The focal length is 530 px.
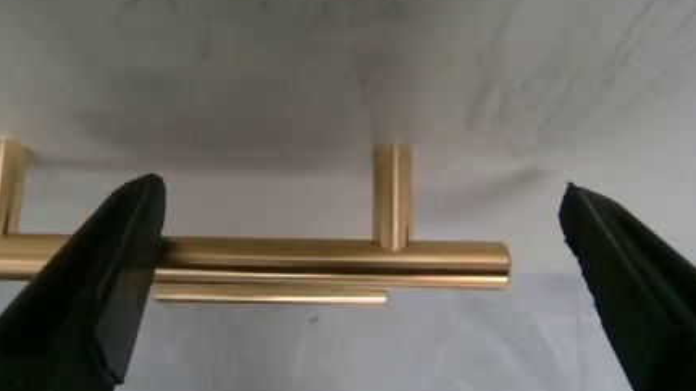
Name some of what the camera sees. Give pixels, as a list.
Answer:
- handle (186, 254)

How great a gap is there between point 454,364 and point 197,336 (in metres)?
0.249

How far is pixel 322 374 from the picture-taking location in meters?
0.498

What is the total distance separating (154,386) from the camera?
1.591 feet

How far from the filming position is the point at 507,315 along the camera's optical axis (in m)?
0.517

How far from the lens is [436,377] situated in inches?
19.82

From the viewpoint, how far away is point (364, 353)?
0.503m

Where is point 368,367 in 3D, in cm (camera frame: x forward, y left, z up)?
(50.2, -2.0, -16.6)

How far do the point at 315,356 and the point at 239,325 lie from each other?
7.9 centimetres

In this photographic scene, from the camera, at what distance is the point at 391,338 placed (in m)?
0.507

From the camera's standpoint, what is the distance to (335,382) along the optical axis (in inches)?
19.59

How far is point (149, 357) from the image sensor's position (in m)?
0.490

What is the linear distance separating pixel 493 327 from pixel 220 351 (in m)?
0.265

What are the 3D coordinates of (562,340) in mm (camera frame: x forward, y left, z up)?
(515, -209, -141)
